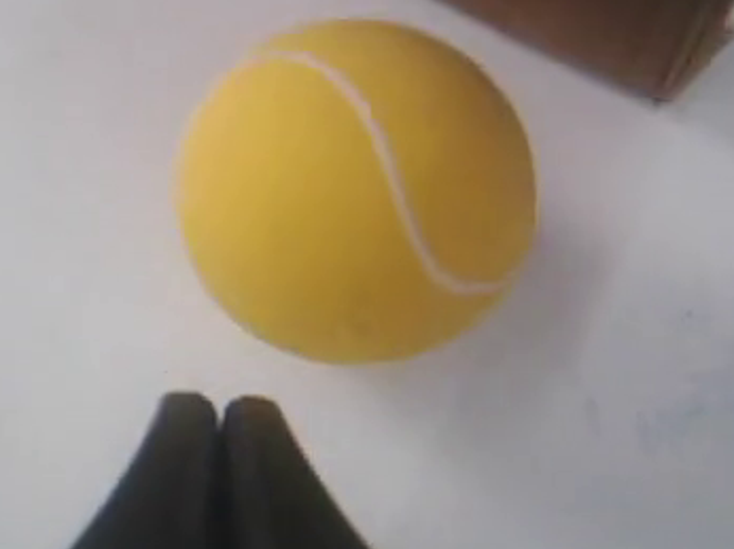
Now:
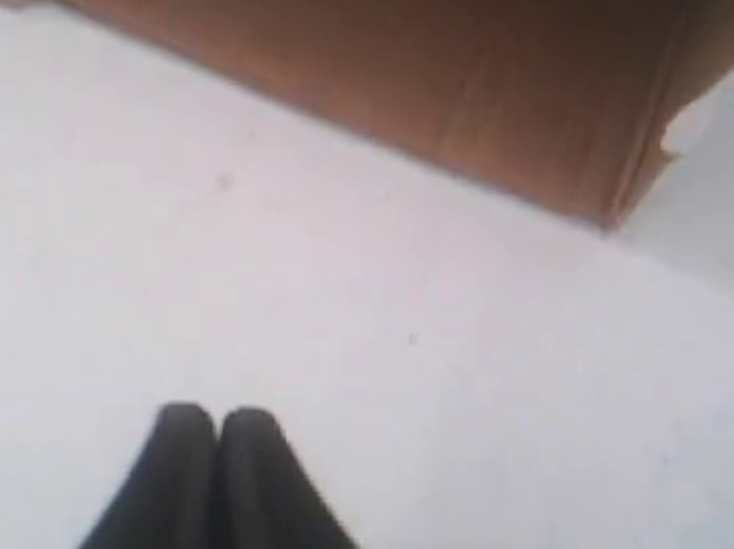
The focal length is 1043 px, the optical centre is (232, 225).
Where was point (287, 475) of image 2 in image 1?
on the gripper
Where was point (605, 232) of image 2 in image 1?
[657, 104]
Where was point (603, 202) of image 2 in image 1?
[659, 76]
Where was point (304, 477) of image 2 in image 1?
on the gripper
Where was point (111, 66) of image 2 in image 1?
out of view
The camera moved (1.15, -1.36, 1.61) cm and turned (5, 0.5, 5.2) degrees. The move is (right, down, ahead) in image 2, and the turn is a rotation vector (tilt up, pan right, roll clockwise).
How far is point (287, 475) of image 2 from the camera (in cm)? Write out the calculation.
Match in image 1: it moves with the camera, so can't triangulate
Depth by eye ≈ 10.0 cm
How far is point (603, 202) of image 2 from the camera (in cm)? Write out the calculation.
Match in image 1: (659, 76)
Lens distortion: small
Without the rotation = (659, 76) rotated by (-5, -0.5, -5.2) degrees = (633, 131)
Disparity in y = 131 - 202 = -71 px
Pixels from centre = 131 - 225 = -94 px
Depth = (focal length * move down - pixels from centre * move ahead) / disparity = (1043 * (-1.36) - (-94) * 1.61) / (-71) = (-1418.48 - (-151.34)) / (-71) = -1267.14 / (-71) = 17.8 cm
